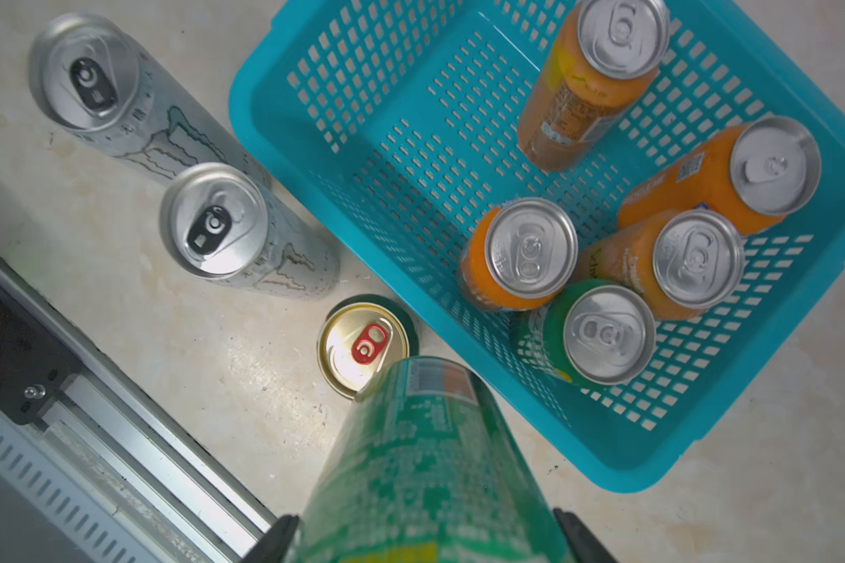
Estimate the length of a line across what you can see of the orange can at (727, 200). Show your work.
Real span: about 6.0 cm
Edges: (694, 149), (750, 234)
Span in the image = sqrt((750 - 694)^2 + (234 - 149)^2) = 102 px
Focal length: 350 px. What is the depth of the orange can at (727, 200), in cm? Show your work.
Depth = focal length * real span / span in the image = 350 * 6.0 / 102 = 20.6 cm
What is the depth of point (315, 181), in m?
0.214
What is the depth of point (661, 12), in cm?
20.4
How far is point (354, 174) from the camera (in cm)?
31.2
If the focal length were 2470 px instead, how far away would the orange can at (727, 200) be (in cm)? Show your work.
Depth = focal length * real span / span in the image = 2470 * 6.0 / 102 = 145.3 cm
